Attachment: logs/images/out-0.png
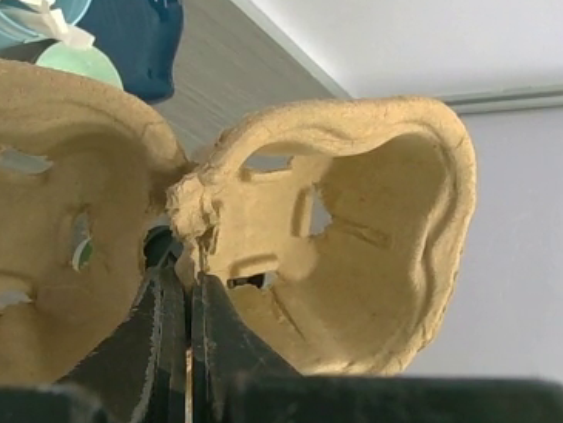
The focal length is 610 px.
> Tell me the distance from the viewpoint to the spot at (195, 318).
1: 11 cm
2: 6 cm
1
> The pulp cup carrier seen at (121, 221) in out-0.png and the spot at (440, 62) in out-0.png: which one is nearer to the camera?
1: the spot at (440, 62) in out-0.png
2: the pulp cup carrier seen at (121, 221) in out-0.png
2
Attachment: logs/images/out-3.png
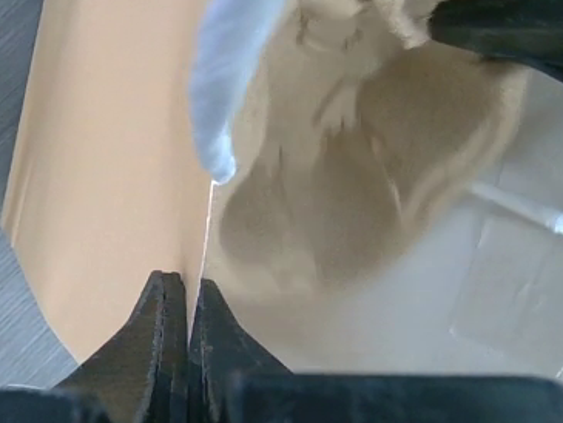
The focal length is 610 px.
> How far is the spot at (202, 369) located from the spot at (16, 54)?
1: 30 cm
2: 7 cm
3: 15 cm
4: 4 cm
1
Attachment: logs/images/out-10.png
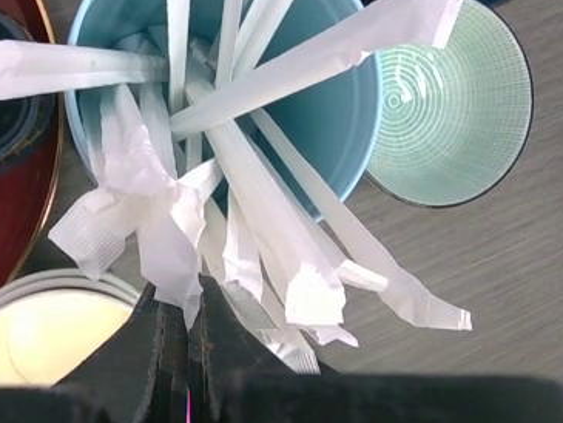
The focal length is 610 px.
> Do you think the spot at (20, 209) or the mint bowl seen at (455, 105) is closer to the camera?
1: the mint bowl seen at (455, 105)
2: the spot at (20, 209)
2
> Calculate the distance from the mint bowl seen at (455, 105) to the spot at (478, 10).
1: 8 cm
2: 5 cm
2
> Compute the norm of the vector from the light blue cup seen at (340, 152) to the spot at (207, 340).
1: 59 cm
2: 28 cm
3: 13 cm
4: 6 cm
3
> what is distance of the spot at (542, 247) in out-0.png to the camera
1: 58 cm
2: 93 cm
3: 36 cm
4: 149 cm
2
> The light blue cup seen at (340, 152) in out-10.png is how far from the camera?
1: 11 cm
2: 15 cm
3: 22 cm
3
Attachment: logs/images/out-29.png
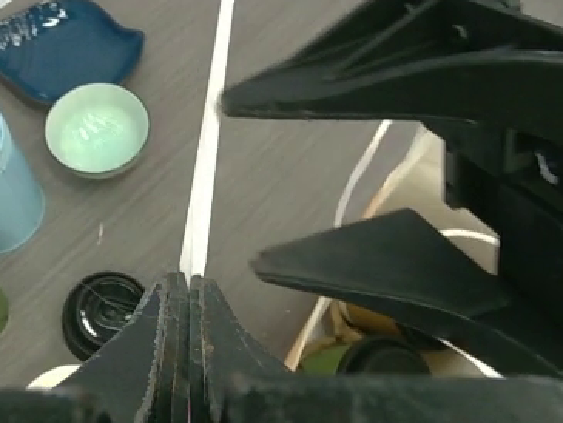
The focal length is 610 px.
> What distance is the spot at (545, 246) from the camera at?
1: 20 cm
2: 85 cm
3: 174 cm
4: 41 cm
1
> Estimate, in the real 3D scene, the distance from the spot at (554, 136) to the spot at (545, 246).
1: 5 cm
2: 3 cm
1
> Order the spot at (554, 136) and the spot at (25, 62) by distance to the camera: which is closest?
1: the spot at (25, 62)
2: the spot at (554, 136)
2
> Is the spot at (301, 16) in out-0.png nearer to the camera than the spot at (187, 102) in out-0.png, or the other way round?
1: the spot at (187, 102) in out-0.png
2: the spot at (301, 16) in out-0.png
1
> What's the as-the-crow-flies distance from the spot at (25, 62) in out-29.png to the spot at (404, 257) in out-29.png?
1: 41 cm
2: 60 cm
2
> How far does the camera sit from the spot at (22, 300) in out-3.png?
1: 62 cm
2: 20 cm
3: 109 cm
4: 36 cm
4
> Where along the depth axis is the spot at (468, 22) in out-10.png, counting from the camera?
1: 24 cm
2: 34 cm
2
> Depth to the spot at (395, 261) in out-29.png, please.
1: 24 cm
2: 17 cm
1
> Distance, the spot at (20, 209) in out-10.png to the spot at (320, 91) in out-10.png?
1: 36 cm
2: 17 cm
2
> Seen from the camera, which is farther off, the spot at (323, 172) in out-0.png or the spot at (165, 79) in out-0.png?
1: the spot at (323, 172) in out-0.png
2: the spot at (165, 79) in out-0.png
2
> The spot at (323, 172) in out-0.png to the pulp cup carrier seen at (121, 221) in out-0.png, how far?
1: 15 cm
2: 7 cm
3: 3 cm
2
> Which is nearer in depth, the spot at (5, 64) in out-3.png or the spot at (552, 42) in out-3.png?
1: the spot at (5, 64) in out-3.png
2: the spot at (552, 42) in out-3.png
2
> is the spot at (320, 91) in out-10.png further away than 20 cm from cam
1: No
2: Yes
2
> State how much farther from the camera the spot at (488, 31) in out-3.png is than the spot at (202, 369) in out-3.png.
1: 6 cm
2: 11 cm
1
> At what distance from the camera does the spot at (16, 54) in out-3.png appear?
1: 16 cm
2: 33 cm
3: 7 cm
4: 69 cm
2
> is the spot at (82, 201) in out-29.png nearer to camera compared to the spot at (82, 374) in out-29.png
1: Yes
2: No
2
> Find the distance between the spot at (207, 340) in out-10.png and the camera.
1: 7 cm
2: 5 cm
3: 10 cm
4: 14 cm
3
